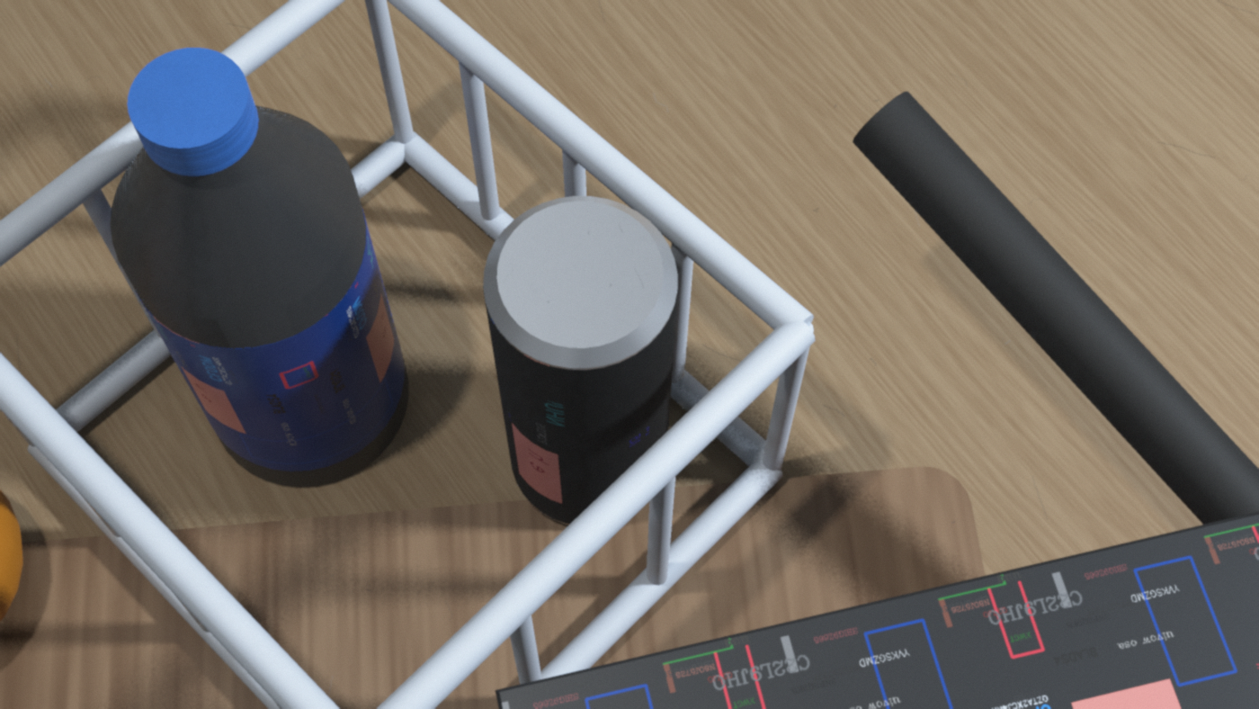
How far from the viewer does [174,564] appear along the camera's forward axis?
0.439 m

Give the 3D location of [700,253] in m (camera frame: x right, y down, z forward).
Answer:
(0.020, -0.029, 0.480)

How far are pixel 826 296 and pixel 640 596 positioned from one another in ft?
0.441

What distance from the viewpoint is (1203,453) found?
472 millimetres

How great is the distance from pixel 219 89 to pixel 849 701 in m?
0.220

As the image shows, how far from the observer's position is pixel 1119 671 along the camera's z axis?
1.071ft

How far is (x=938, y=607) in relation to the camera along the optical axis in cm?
33.2

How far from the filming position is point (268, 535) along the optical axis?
565mm

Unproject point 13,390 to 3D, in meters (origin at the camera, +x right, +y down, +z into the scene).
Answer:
(-0.168, 0.010, 0.459)

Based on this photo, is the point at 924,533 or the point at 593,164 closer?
the point at 593,164

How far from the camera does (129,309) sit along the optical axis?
0.602m

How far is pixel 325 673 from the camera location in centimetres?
54.5

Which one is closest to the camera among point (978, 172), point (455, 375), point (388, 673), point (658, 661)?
point (658, 661)

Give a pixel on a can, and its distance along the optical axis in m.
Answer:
(580, 345), 0.447 m

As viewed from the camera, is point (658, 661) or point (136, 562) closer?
point (658, 661)

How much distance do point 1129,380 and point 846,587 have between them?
128 millimetres

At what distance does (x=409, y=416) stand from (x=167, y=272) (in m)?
0.148

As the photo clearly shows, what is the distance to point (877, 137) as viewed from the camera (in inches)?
19.39
